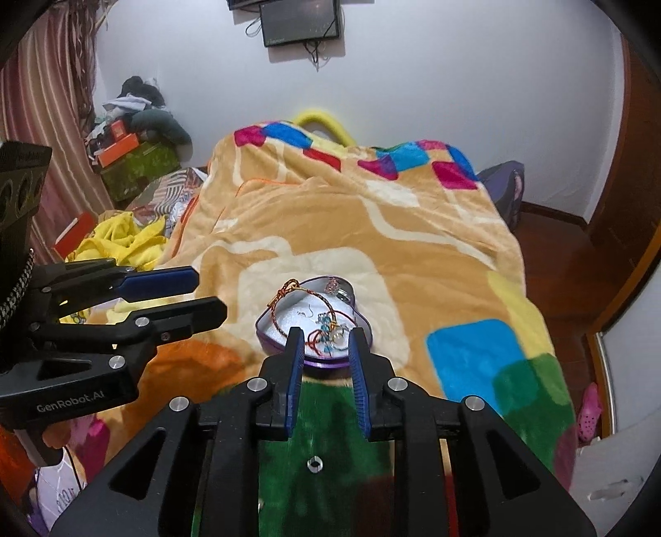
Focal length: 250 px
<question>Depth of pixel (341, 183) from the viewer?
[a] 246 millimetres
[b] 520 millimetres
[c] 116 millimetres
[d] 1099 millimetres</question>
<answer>b</answer>
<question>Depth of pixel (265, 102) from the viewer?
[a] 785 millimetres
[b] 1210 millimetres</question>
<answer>b</answer>
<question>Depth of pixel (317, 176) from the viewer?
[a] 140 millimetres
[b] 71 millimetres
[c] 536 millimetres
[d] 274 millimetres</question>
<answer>c</answer>
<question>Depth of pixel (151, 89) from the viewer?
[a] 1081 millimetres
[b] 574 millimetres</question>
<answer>a</answer>
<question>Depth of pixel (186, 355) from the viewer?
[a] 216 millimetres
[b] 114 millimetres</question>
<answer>a</answer>
